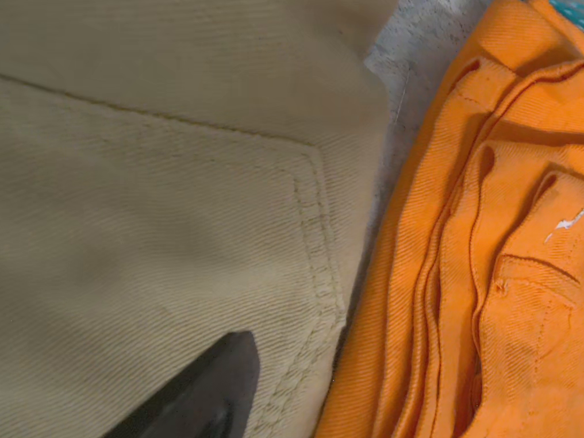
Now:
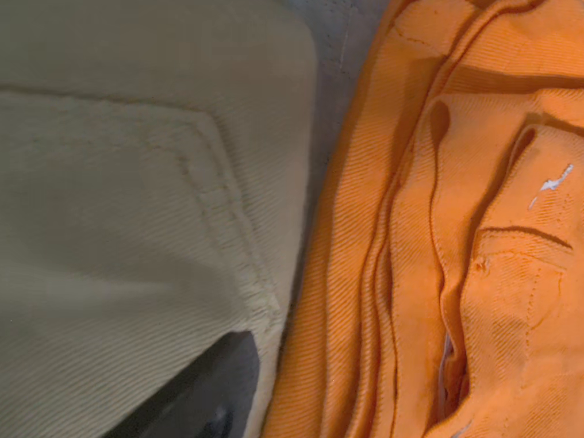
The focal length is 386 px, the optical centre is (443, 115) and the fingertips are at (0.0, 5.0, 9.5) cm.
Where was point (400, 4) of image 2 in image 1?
[460, 72]
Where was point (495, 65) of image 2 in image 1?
[530, 122]
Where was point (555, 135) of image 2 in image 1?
[572, 182]
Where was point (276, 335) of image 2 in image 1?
[338, 331]
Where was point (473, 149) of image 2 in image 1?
[509, 187]
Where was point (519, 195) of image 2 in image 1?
[537, 230]
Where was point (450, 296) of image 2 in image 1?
[477, 315]
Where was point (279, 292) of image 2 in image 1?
[344, 295]
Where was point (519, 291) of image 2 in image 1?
[532, 319]
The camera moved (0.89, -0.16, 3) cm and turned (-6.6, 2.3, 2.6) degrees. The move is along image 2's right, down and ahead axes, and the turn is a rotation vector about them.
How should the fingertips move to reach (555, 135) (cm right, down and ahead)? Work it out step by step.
Match in image 1: (572, 182)
Lens distortion: small
With the camera's turn undone = (572, 182) rotated by (6.6, -2.3, -2.6) degrees = (555, 131)
Disparity in y = 131 - 135 = -4 px, too small to triangulate
Estimated depth ≈ 16.3 cm
Right of the camera = (x - centre x) · depth / focal length = (555 - 443) · 16.3 / 386 = 4.7 cm
Down from the camera = (y - centre y) · depth / focal length = (135 - 115) · 16.3 / 386 = 0.8 cm
Offset = (right, down, depth) - fingertips = (4.7, 0.8, 16.3) - (0.0, 5.0, 9.5) = (4.7, -4.2, 6.8) cm
Is that point where the fingertips would close? no
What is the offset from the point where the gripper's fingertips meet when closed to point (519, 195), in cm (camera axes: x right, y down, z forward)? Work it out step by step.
Match in image 1: (537, 230)
Lens distortion: small, but non-square pixels can throw off triangulation
Estimated depth ≈ 15.9 cm
Right of the camera ≈ 3.1 cm
Down from the camera ≈ 3.1 cm
Offset = (right, down, depth) - fingertips = (3.1, 3.1, 15.9) - (0.0, 5.0, 9.5) = (3.1, -1.9, 6.4) cm
Is that point where the fingertips would close? no
